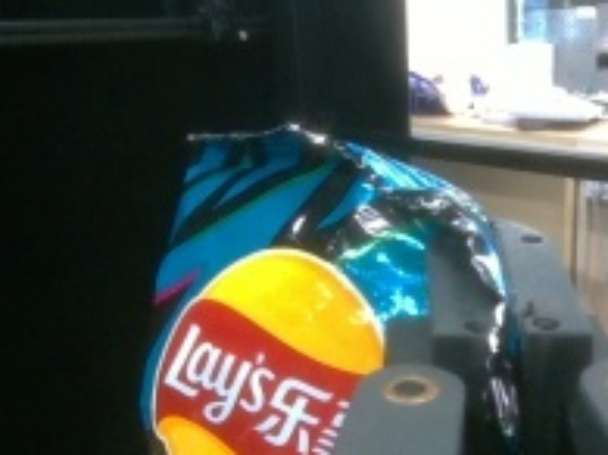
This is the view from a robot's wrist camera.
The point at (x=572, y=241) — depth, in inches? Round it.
64
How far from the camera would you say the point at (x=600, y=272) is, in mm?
1590
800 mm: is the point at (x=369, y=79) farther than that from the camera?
yep
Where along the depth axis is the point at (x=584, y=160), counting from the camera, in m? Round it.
1.08
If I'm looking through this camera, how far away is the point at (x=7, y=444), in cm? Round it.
135
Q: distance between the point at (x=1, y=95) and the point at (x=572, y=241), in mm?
1258
